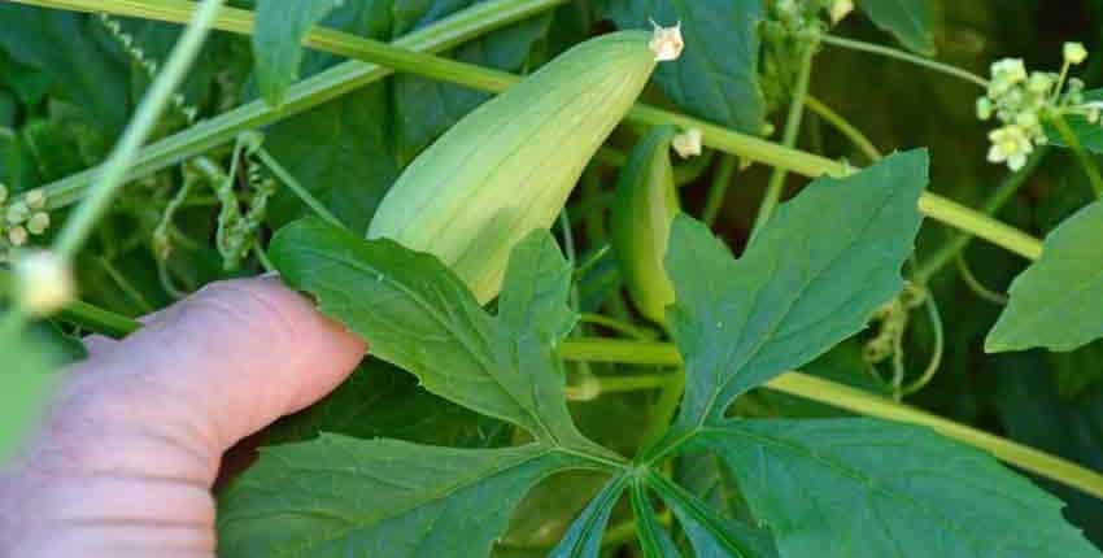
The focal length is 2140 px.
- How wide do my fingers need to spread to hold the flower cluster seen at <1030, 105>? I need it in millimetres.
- That'd be about 18 mm.
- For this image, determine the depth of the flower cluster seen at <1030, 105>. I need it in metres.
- It's 0.411 m away.
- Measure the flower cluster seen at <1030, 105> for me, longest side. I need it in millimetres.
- close to 27 mm
